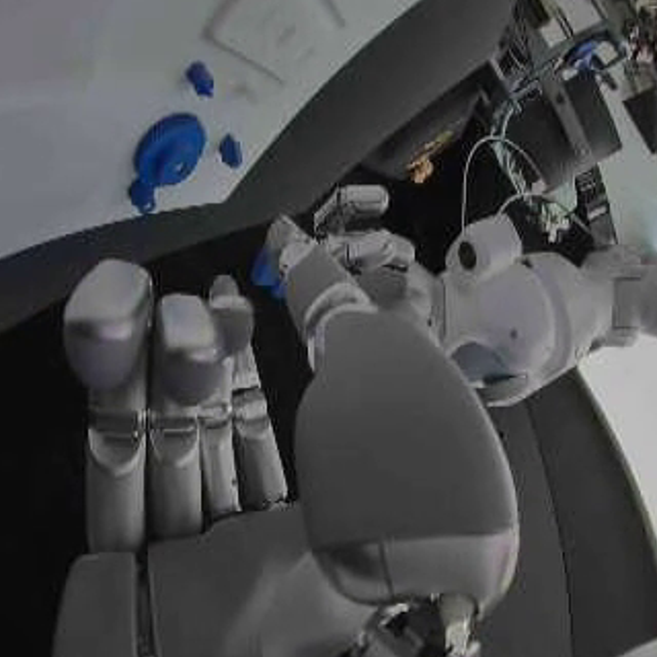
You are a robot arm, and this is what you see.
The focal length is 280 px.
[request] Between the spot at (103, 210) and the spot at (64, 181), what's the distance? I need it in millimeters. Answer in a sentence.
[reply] The real-world distance between the spot at (103, 210) and the spot at (64, 181) is approximately 58 mm.
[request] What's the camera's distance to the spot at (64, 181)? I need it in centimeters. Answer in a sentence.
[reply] In camera coordinates, the spot at (64, 181) has a depth of 11.8 cm.
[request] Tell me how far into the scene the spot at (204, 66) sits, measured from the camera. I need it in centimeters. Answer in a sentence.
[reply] The estimated depth of the spot at (204, 66) from the camera is 13.7 cm.
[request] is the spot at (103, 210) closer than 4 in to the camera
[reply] no
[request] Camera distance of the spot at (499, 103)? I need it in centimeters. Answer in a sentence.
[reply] The spot at (499, 103) sits 94.5 cm from the camera.
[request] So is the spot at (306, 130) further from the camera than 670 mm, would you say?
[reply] no
